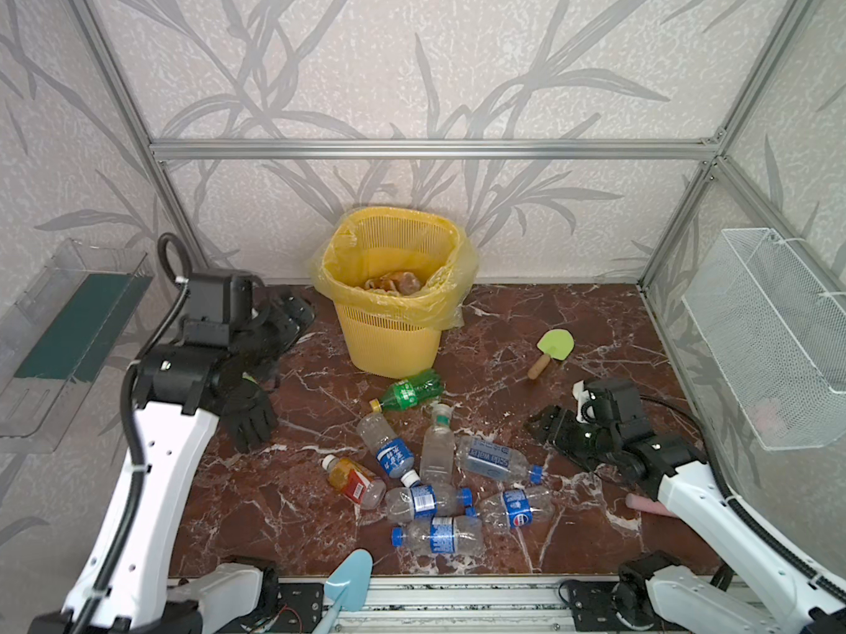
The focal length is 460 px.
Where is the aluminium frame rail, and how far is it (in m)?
(162, 150), 0.961 m
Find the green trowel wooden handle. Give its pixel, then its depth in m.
(558, 343), 1.107 m
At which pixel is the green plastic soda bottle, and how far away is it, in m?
(427, 385), 0.976 m
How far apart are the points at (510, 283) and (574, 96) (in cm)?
48.8
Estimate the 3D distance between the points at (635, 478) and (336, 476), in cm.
51.0
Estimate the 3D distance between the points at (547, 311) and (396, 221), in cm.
47.7
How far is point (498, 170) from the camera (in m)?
1.043
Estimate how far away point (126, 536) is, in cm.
38.4
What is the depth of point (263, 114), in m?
0.934
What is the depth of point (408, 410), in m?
0.977
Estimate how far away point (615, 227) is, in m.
1.164
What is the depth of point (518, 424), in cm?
97.3
